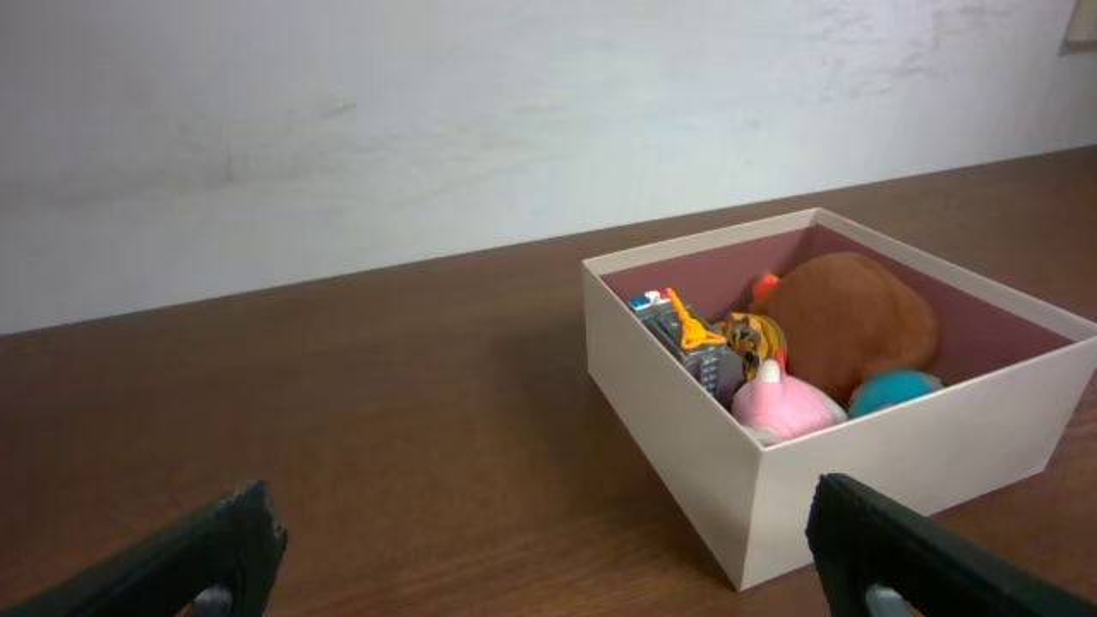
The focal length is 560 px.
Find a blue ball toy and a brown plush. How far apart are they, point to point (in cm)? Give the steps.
Blue ball toy: pixel (897, 386), depth: about 28.8 cm
Brown plush: pixel (854, 319), depth: about 32.0 cm
Difference in the image plane: about 3.5 cm
Depth difference = 32.0 - 28.8 = 3.2 cm
Straight-line distance = sqrt(difference in the image plane^2 + depth difference^2) = sqrt(3.5^2 + 3.2^2) = 4.7 cm
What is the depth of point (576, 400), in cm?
39.0
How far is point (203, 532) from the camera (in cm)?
7.5
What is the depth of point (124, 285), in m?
0.561
